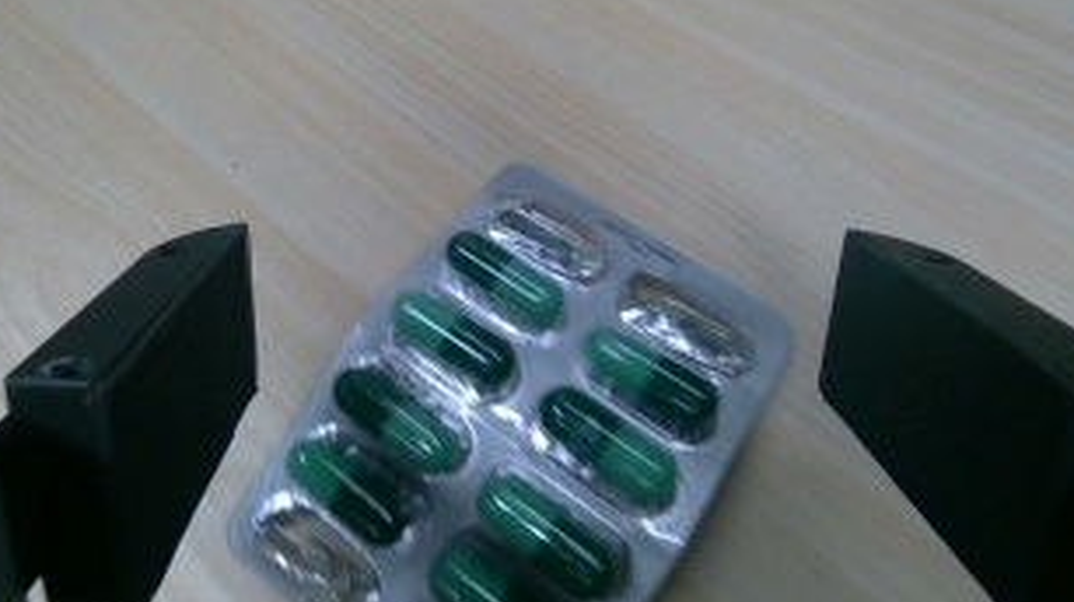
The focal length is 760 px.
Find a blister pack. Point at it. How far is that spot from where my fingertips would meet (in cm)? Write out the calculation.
Where the fingertips would meet: pixel (523, 268), depth ~ 11.2 cm
Blister pack: pixel (484, 491), depth ~ 10.6 cm
Forward = object depth - fingertip depth = 10.6 - 11.2 = -0.6 cm
Right of the fingertips ~ -0.6 cm
Down from the fingertips ~ 3.1 cm
Distance = sqrt(forward**2 + right**2 + down**2) = sqrt((-0.6)**2 + (-0.6)**2 + 3.1**2) = 3.2 cm
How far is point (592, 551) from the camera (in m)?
0.100
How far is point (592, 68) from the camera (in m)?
0.146
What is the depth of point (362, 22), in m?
0.157
